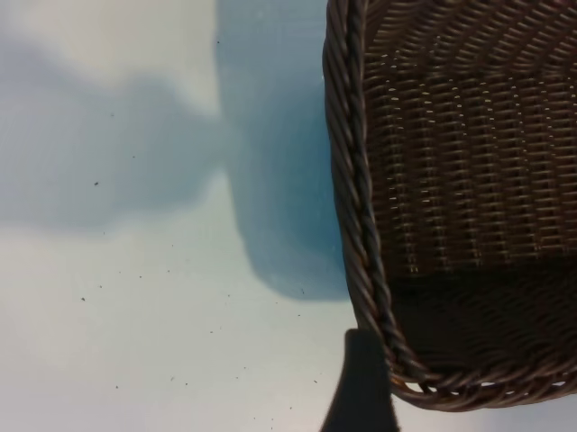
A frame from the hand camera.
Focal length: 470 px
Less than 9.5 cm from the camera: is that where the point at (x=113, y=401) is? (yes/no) No.
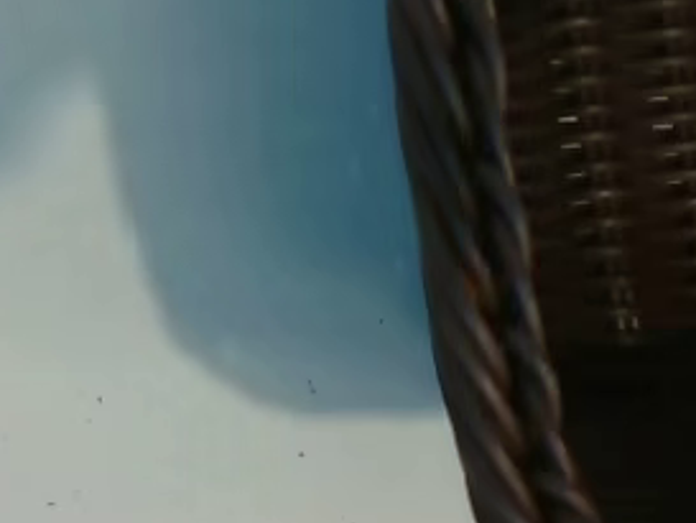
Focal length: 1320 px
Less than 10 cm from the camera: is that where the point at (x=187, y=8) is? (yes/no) No.
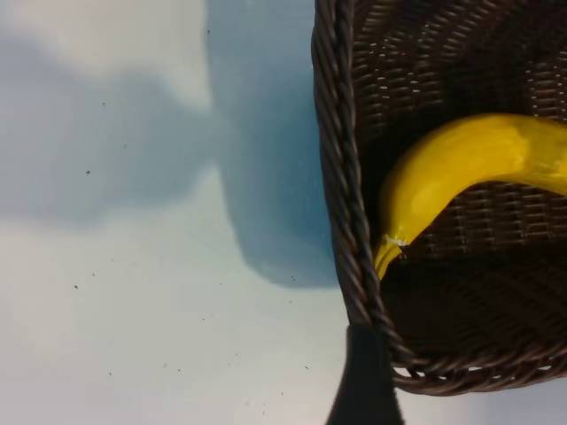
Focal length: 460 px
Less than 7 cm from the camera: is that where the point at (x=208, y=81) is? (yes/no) No.
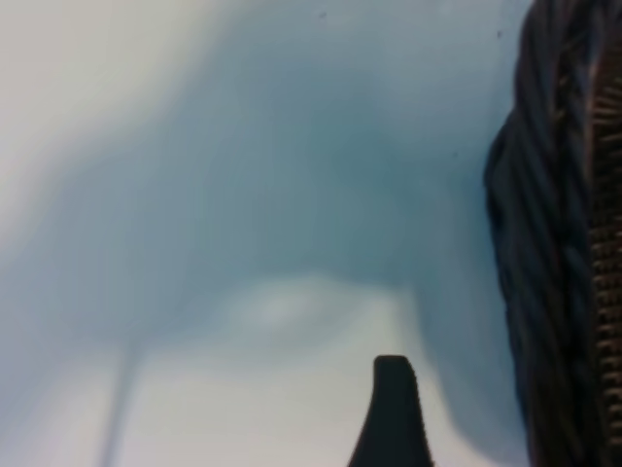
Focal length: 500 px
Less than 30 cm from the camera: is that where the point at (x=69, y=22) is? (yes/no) Yes.
